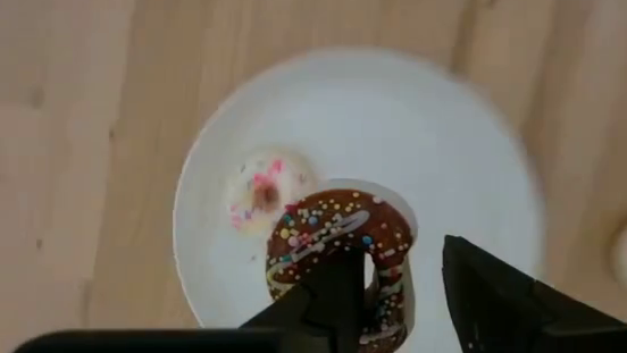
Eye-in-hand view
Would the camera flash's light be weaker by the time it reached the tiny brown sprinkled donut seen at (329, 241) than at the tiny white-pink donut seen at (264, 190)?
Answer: No.
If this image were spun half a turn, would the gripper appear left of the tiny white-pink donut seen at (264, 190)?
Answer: Yes.
